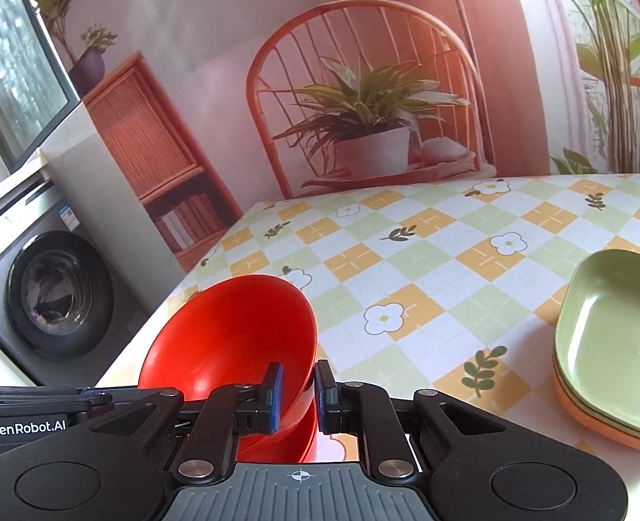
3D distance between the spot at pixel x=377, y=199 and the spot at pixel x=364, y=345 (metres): 0.29
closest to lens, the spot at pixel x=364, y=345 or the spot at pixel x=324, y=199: spot at pixel x=364, y=345
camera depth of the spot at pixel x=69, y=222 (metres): 1.12
